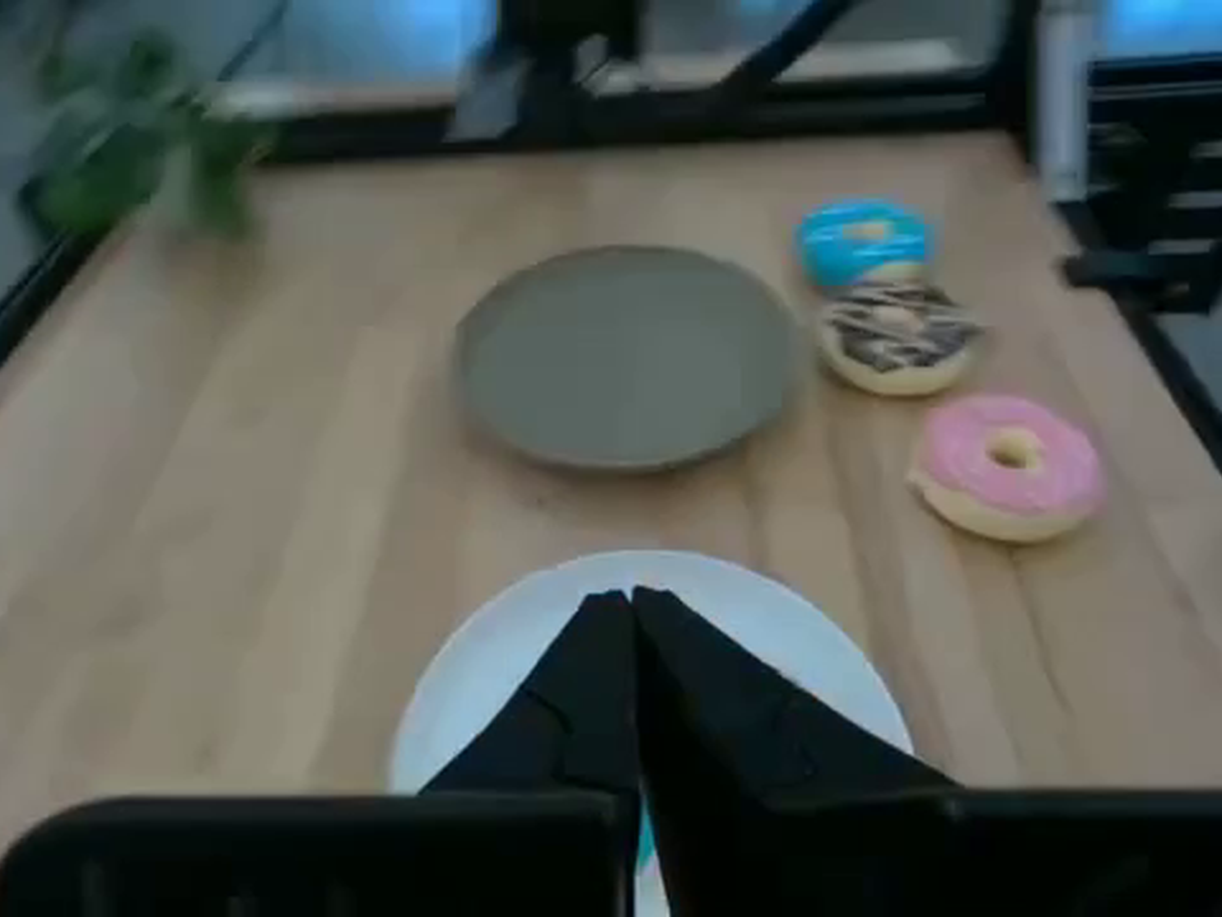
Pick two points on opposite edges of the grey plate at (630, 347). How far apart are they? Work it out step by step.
True size ≈ 20.0 cm
Edge pixels: (456, 359), (800, 359)
Size in the image = 800 - 456 = 344 px
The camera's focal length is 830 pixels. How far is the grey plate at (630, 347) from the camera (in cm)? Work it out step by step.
Distance = focal length · true size / size in the image = 830 · 20.0 / 344 = 48.3 cm
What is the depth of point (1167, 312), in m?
0.522
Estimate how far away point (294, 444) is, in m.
0.473
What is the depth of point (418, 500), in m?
0.437
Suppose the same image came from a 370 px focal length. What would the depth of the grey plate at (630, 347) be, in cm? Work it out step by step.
Distance = focal length · true size / size in the image = 370 · 20.0 / 344 = 21.5 cm
